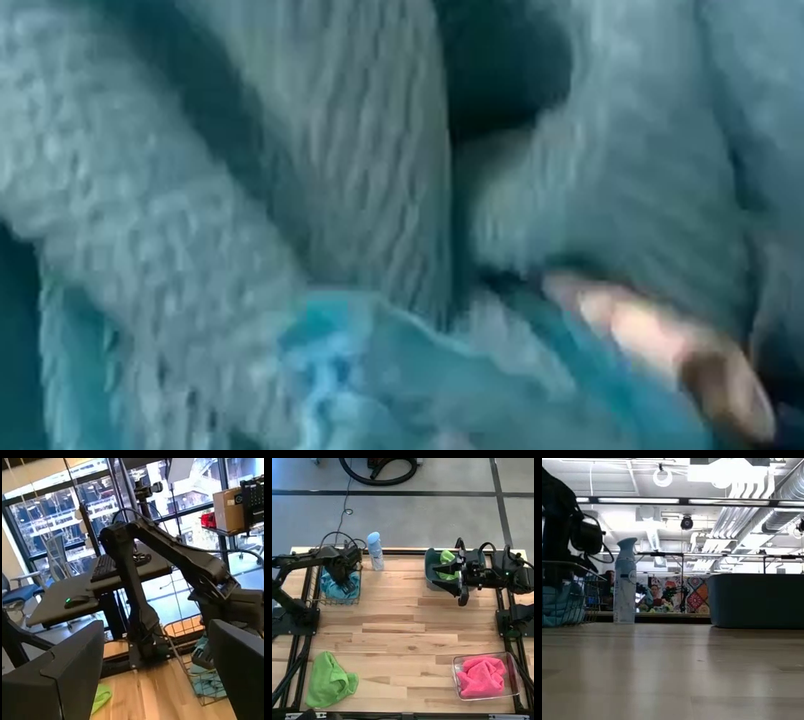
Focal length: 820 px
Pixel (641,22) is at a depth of 3.6 inches.
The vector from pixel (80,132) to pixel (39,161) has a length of 0.2 inches.
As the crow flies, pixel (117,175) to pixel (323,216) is 0.9 inches.
